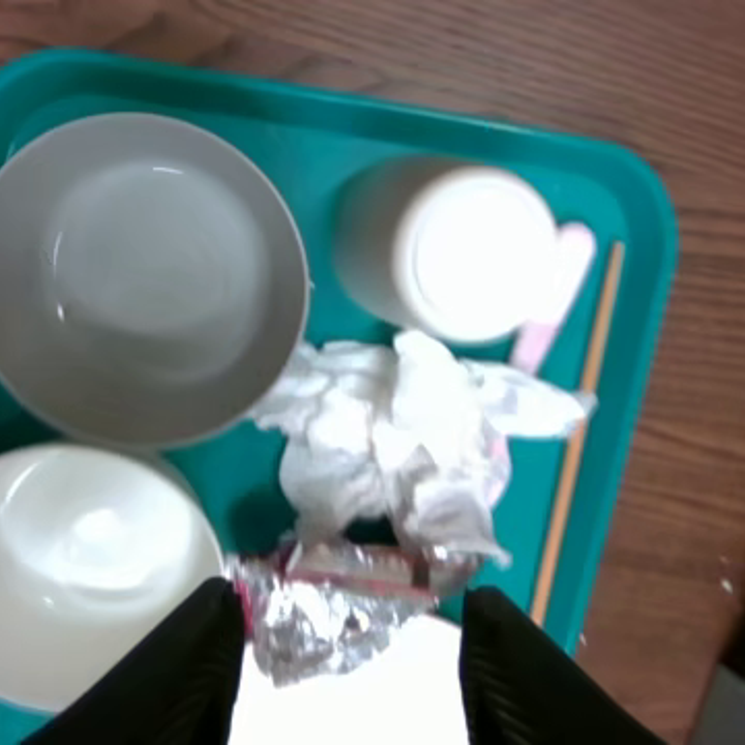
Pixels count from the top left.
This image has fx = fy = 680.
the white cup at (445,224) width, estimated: 5.4 cm.
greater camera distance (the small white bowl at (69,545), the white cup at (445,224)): The small white bowl.
